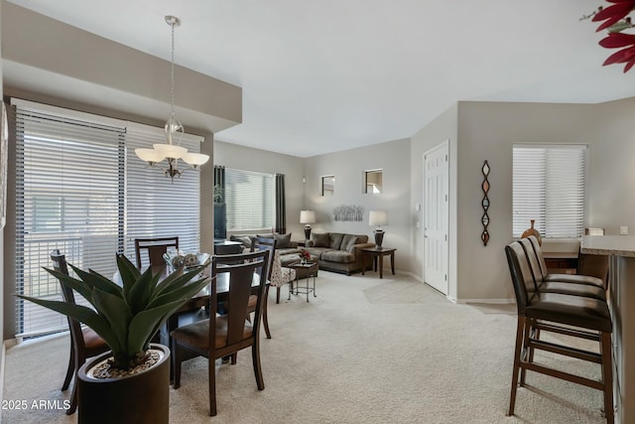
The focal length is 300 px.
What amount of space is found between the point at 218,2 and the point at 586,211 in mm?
5046

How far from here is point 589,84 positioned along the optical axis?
354 centimetres

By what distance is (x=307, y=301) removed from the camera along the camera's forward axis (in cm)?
432

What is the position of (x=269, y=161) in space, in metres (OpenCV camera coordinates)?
(-1.19, -1.25, 7.45)

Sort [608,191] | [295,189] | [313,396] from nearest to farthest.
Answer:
[313,396] < [608,191] < [295,189]

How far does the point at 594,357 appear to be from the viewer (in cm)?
175

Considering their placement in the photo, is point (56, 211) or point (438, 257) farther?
point (438, 257)

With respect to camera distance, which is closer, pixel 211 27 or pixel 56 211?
pixel 211 27

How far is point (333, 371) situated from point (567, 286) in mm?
1873

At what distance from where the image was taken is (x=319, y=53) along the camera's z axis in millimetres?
2908

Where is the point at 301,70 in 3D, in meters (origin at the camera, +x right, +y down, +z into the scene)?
(-0.18, -1.53, 3.25)

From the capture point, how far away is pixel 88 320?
1031 mm

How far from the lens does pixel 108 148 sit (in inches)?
133

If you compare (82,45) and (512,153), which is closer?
(82,45)

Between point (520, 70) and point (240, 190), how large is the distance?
549cm

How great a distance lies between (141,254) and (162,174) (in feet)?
3.32

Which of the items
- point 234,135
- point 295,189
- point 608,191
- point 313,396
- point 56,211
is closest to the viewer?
point 313,396

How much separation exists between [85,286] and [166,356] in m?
0.40

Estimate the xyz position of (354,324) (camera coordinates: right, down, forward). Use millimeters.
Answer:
(423, 1274, 3434)

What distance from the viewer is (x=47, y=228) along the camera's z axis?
2979 millimetres

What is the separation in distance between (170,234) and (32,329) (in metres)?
1.55

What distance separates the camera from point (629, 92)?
3.80 meters

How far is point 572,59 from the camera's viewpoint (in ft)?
9.87
